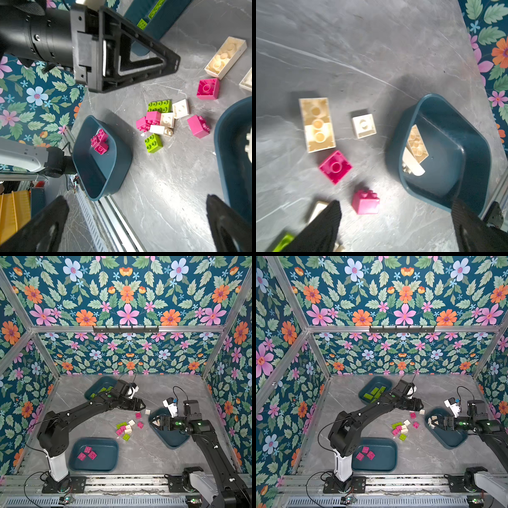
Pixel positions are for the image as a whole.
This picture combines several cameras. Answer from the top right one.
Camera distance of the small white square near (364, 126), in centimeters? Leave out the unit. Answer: 23.1
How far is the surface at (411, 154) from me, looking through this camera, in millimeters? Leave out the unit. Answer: 239
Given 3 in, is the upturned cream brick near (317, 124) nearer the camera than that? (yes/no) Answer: no
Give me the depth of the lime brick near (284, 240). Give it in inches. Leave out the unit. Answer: 7.1
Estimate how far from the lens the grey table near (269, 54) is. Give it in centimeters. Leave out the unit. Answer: 19.9
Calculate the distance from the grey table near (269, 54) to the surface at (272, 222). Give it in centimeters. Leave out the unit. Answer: 19.4
